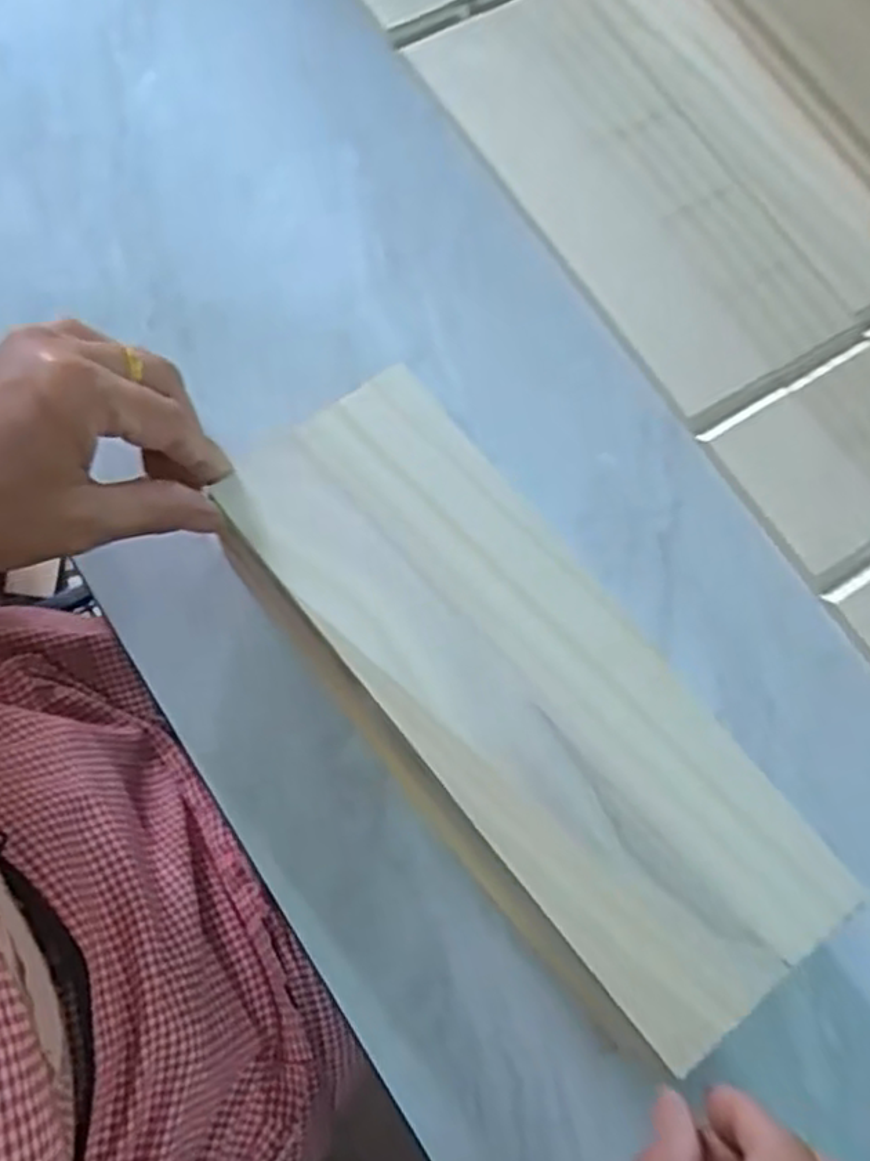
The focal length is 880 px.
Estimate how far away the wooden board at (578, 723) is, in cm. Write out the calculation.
Edges: (274, 441), (762, 1000)
Actual span ≈ 29.3 cm
Span in the image = √((762 - 274)² + (1000 - 441)²) = 742 px
Depth = focal length · actual span / span in the image = 880 · 29.3 / 742 = 34.7 cm
